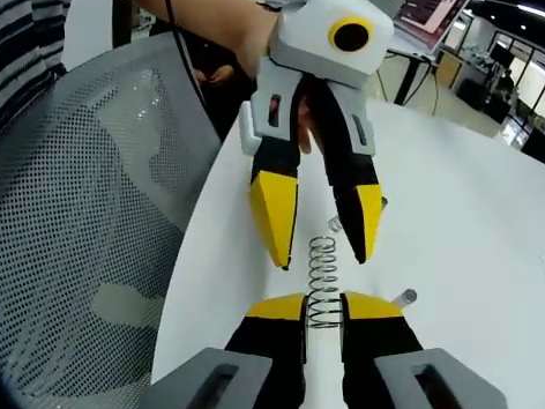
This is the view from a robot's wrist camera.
The camera is separated from the surface at (523, 132) by 276.7 centimetres.
The z-distance from the camera to the surface at (208, 213) is 26.1 centimetres.
The surface at (277, 150) is at a depth of 13.2 centimetres.
